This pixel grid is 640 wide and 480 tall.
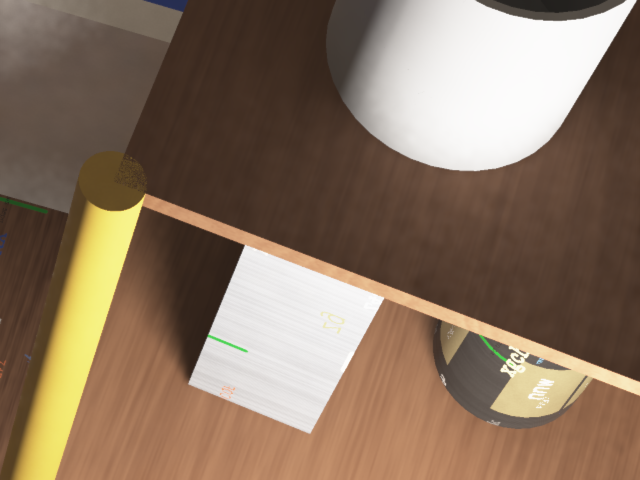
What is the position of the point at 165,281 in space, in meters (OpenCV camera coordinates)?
(-0.067, 0.018, 1.037)

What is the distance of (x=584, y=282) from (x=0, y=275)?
2.050ft

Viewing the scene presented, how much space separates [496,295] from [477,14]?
10.2cm

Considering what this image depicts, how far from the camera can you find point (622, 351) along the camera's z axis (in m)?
0.756

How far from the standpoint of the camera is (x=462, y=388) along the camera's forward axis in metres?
1.024

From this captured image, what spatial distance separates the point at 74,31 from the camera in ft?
3.926

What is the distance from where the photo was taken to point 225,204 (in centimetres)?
74.9

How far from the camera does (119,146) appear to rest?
128.4 centimetres

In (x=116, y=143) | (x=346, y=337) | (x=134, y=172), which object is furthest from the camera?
(x=116, y=143)

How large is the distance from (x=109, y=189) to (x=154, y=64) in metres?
0.471

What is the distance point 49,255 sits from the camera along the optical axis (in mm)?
1343

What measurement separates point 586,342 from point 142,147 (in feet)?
0.505

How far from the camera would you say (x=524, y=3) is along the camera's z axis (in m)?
0.806

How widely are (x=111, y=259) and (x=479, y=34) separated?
0.148 m

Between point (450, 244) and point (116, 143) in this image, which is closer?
point (450, 244)

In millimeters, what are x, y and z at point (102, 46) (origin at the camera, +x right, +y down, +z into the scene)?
(-110, -98, 1203)

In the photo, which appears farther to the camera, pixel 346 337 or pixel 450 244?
pixel 346 337

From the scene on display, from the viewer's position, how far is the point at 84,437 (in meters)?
0.996

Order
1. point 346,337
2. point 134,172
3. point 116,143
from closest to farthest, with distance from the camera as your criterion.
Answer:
point 134,172 < point 346,337 < point 116,143

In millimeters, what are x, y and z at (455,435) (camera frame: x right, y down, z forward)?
(59, 85, 1033)

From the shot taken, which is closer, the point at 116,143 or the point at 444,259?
the point at 444,259

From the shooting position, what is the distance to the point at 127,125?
126.4 cm

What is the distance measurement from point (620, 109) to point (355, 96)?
9.5 cm
